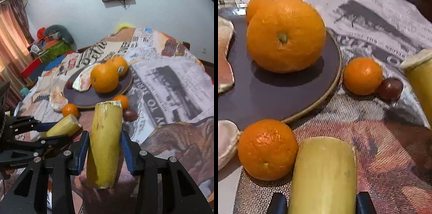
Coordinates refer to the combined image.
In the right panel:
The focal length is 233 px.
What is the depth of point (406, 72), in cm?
13.2
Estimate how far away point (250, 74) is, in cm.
19.7
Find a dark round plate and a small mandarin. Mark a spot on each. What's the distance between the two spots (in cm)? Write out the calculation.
Dark round plate: at (284, 108), depth ≈ 17.2 cm
Small mandarin: at (266, 150), depth ≈ 12.5 cm
Gap in the image plane ≈ 3.0 cm
Depth gap = 17.2 - 12.5 = 4.7 cm
Distance = √(gap in the image plane² + depth gap²) = √(3.0² + 4.7²) = 5.6 cm
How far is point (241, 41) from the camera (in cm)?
21.8
